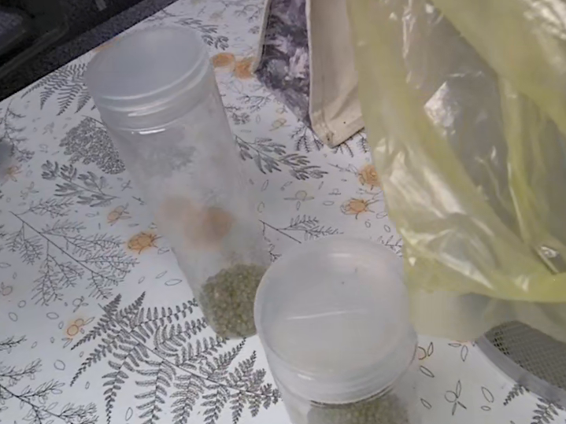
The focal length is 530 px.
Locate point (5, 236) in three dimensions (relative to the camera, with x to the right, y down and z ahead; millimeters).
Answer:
(-237, 23, 472)

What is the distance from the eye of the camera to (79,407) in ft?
1.116

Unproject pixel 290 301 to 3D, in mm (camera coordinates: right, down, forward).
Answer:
(4, 34, 206)

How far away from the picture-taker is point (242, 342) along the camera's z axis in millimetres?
352

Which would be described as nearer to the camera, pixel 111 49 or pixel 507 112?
pixel 507 112

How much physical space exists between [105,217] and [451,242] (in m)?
0.389

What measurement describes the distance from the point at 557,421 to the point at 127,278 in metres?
0.309

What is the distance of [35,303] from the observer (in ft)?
1.347

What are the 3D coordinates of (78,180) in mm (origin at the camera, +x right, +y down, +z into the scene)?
(-187, -24, 509)

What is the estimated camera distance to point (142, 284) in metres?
0.404

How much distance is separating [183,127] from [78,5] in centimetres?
54.1

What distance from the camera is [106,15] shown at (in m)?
0.735

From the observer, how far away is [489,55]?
0.433 ft

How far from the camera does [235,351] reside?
34.8 centimetres

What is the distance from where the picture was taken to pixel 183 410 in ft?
1.063

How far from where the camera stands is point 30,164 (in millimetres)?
538

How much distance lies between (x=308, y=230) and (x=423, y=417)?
0.165 metres

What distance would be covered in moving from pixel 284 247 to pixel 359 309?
0.206 m

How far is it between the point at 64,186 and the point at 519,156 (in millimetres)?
455
